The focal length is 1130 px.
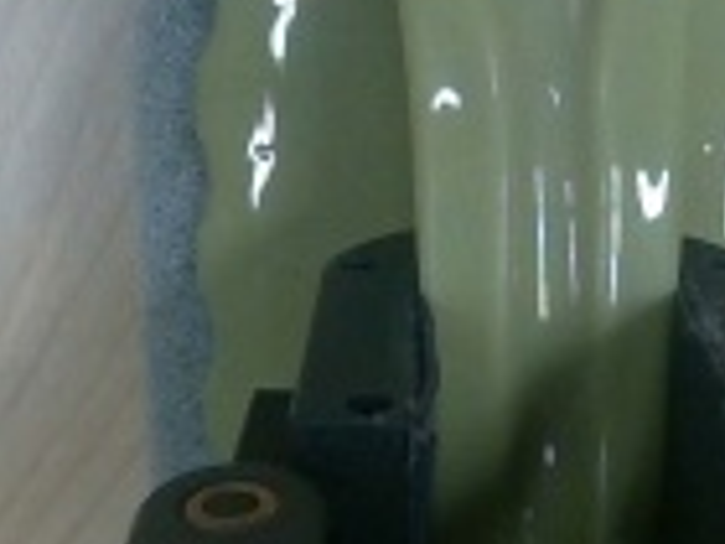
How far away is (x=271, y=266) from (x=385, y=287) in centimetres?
2.8

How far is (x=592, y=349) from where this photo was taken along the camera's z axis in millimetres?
91

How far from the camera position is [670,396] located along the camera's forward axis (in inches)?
3.62

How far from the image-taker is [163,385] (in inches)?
5.92

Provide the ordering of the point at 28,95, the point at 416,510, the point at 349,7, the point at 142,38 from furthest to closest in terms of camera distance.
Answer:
1. the point at 28,95
2. the point at 142,38
3. the point at 349,7
4. the point at 416,510

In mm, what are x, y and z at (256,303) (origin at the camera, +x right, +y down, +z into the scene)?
(-11, 3, 122)

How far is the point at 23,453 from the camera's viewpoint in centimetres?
17.1

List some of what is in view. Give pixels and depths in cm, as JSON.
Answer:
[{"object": "scrubbing sponge", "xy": [510, 95], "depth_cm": 9.1}]

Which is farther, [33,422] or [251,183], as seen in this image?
[33,422]

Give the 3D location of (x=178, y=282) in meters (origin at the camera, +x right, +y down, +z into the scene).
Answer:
(-0.023, 0.001, 0.142)

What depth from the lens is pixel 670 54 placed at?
9.4cm

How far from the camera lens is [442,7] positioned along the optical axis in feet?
0.302

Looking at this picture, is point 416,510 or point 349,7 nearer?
point 416,510

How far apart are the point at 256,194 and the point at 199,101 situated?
1.2 centimetres

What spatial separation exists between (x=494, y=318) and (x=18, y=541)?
0.362 feet

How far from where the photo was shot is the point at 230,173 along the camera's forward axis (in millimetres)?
119

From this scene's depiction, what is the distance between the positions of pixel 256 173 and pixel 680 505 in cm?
5.5

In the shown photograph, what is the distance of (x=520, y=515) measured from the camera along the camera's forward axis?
0.091m
